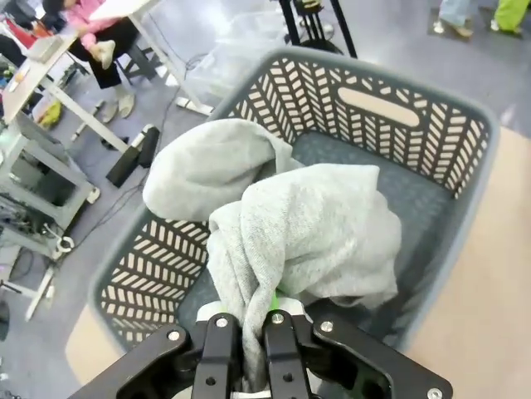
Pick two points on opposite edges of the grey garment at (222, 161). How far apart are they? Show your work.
Actual size: about 11.8 cm
Opposite edges: (146, 205), (270, 134)
Size in the image = sqrt((270 - 146)^2 + (205 - 134)^2) = 143 px
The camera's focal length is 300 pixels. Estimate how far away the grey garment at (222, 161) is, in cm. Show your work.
Distance = focal length * actual size / size in the image = 300 * 11.8 / 143 = 24.8 cm
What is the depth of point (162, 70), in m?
2.268
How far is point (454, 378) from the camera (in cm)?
20.8
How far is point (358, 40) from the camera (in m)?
1.649
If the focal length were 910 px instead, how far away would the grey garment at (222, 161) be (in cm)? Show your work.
Distance = focal length * actual size / size in the image = 910 * 11.8 / 143 = 75.1 cm
